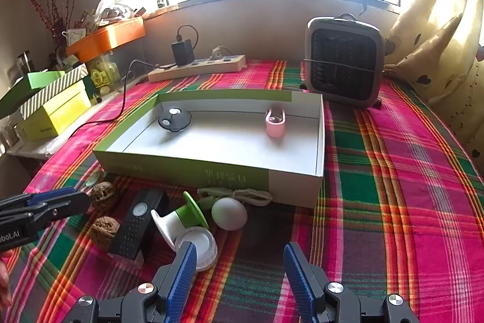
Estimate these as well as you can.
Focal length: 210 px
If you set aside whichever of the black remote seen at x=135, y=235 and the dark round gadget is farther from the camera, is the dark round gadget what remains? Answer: No
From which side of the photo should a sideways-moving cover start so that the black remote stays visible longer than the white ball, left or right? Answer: Right
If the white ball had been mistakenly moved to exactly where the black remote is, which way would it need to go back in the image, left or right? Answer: Right
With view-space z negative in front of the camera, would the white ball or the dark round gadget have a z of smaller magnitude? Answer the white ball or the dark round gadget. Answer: The white ball
